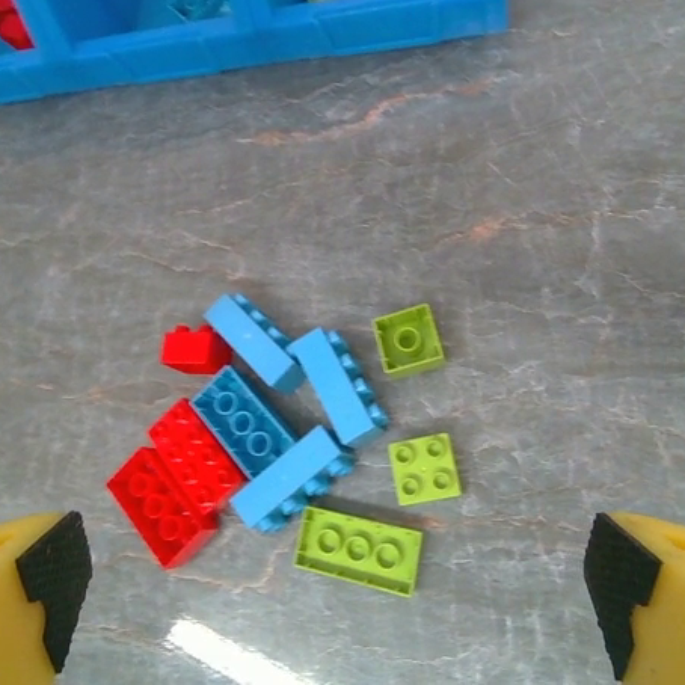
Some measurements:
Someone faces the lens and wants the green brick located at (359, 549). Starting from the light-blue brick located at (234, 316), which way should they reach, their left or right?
left
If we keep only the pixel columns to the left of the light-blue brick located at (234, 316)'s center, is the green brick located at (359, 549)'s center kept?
no
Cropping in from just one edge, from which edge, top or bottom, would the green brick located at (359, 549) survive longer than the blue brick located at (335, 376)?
top
